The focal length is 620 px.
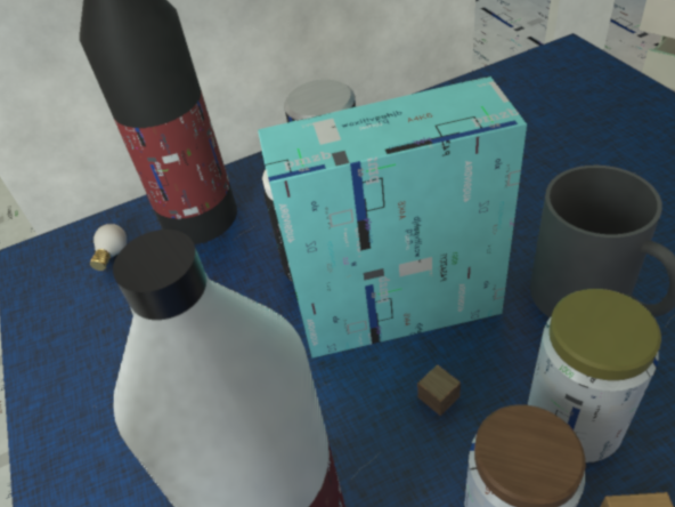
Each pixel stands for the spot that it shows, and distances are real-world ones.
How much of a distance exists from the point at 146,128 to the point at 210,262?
0.520 feet

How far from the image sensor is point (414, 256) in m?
0.48

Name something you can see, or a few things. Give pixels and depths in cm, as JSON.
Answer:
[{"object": "mug", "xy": [595, 254], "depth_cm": 47.9}, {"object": "bulb", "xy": [107, 244], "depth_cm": 64.5}, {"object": "bottle", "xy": [228, 420], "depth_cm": 24.0}]

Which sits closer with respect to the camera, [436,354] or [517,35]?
[436,354]

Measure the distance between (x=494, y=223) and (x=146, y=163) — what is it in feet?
1.08

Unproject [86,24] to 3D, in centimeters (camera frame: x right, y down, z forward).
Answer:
(-20.9, -19.0, 50.2)

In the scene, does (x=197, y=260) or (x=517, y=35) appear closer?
(x=197, y=260)

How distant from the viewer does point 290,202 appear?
0.42 metres

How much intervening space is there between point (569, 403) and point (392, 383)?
0.15m

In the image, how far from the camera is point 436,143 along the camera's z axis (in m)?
0.41

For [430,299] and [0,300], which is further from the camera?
[0,300]

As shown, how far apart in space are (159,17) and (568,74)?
531 millimetres

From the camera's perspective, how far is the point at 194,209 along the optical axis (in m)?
0.63

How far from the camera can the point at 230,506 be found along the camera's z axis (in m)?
0.27

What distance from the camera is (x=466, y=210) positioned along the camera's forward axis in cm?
46.1

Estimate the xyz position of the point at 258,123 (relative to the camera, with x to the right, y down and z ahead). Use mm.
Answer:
(-134, -218, 1037)

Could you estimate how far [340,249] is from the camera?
462 millimetres

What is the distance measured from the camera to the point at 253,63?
962 mm
